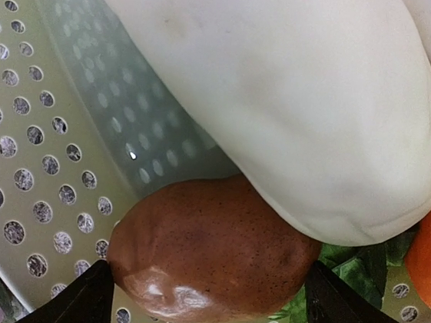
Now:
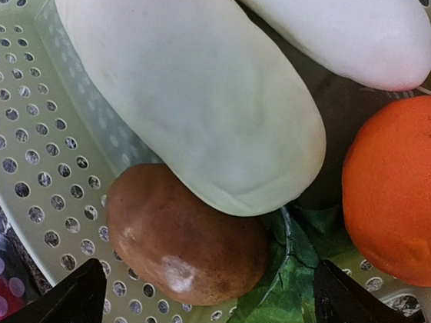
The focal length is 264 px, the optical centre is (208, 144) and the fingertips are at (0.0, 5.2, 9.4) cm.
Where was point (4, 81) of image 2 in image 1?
out of view
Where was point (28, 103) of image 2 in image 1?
[6, 68]
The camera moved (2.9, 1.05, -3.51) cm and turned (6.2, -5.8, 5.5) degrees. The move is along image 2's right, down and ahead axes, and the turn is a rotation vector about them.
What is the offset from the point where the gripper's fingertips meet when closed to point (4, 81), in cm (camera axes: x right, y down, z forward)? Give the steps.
Match in image 1: out of view, so can't triangulate
Depth ≈ 13.1 cm
Right of the camera ≈ -13.1 cm
Down from the camera ≈ -4.0 cm
From the fingertips = (right, down, depth) - fingertips = (-13.1, -4.0, 13.1) - (0.0, 5.2, 9.4) = (-13.1, -9.2, 3.7) cm
Would the fingertips close on that exact spot? no
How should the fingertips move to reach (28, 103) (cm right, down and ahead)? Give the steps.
Match in image 1: (6, 68)
Lens distortion: too large to triangulate
Depth ≈ 14.1 cm
Right of the camera ≈ -11.6 cm
Down from the camera ≈ -2.6 cm
From the fingertips = (right, down, depth) - fingertips = (-11.6, -2.6, 14.1) - (0.0, 5.2, 9.4) = (-11.6, -7.8, 4.7) cm
Would the fingertips close on that exact spot? no
